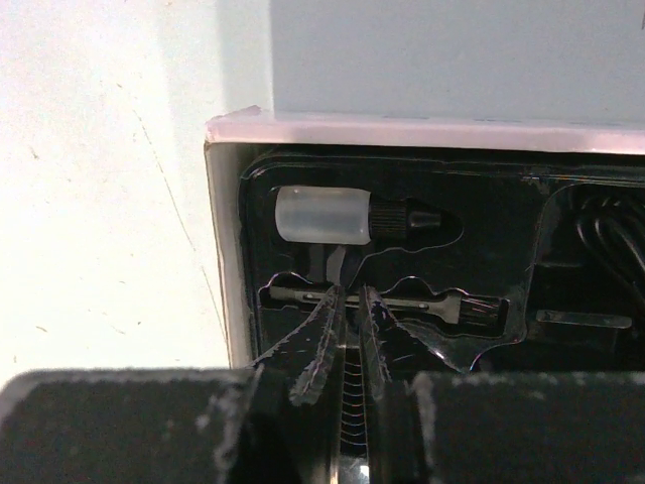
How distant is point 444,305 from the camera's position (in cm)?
14.2

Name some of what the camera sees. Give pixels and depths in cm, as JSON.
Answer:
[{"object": "box", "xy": [488, 133], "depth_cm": 11.4}, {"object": "brush", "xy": [432, 301], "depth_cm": 14.3}]

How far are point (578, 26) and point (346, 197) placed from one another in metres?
0.10

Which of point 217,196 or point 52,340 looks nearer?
point 217,196

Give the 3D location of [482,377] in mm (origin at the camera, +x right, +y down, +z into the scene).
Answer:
(13, 11, 34)

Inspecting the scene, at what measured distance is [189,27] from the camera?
0.600 ft

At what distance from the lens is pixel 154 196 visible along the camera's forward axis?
21.6 cm

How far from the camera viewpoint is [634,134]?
0.346 feet

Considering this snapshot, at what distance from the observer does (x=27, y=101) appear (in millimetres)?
215

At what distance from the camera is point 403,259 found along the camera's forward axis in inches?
5.49

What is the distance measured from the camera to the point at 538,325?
0.493ft

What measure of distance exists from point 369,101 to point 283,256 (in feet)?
0.24

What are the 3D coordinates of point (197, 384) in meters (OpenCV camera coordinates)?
(-0.010, 0.011, 0.035)

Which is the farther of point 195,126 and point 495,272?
point 195,126

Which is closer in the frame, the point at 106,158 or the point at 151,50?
the point at 151,50

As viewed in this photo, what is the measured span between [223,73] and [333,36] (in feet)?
0.16

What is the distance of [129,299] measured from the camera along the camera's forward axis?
0.24 m
